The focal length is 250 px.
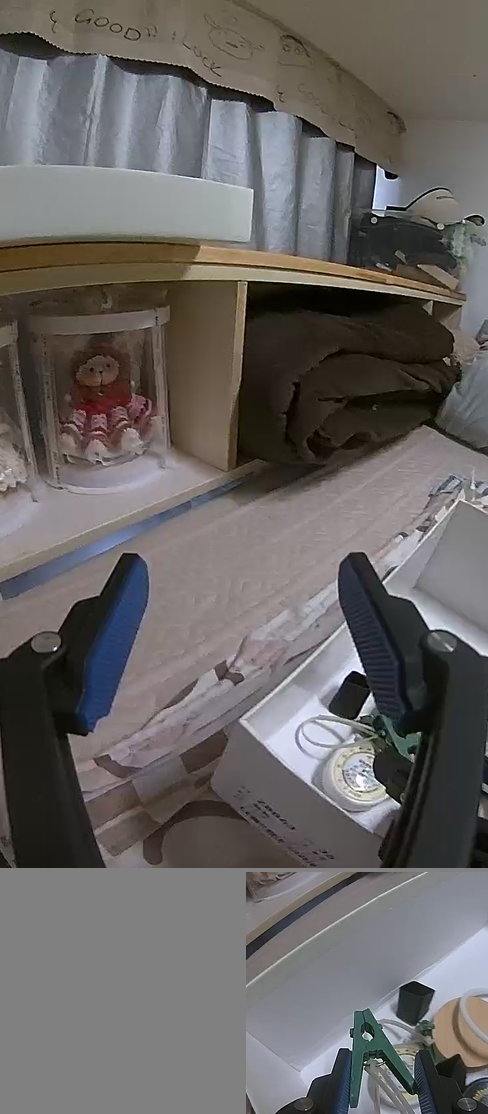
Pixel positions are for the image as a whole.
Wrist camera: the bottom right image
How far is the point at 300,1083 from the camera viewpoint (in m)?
0.20

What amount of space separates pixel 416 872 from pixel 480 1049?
35.4 centimetres

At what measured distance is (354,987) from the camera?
0.652 feet

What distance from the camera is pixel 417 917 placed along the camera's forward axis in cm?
19.5

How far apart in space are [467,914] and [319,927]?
230mm

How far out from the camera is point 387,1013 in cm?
23.7

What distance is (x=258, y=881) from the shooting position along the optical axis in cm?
43.2

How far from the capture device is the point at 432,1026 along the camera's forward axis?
19.7 centimetres

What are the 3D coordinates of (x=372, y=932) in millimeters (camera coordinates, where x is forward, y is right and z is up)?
(174, 4, 43)

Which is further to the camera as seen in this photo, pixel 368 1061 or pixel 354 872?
pixel 354 872

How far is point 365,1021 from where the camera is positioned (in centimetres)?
12.7

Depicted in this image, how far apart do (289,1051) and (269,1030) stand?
3.7 cm

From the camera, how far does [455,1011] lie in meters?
0.21

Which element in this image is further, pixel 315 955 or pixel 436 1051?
pixel 436 1051

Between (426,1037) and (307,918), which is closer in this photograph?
(426,1037)

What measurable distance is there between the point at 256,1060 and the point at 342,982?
85 millimetres

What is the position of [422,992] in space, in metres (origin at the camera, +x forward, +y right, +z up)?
(0.216, 0.048, 0.000)
